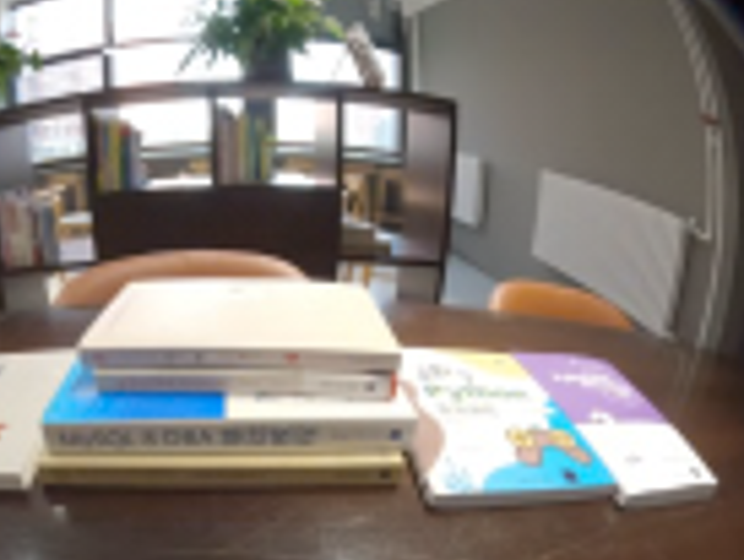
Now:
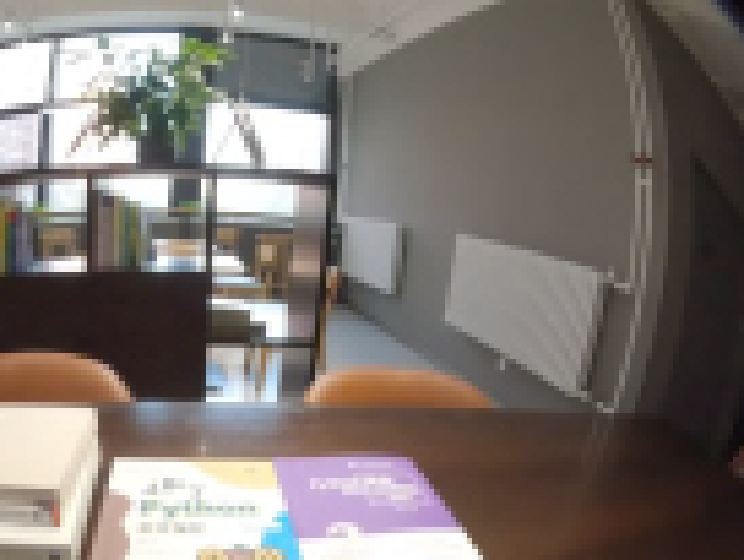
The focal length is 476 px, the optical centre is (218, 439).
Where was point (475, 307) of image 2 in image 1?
[562, 243]
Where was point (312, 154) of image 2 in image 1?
hidden
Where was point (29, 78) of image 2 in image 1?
[86, 23]
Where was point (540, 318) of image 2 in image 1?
[627, 258]
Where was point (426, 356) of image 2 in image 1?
hidden
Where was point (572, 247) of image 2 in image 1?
[653, 192]
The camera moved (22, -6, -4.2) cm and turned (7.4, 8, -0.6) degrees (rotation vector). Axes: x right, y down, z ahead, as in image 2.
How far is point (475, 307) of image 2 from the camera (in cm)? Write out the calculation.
Same point in image 1: (562, 243)
Lens distortion: too large to triangulate
Depth by eye ≈ 295.5 cm
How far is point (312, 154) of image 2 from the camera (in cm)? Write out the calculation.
Same point in image 1: hidden, so can't triangulate
Depth by eye ≈ 513.2 cm
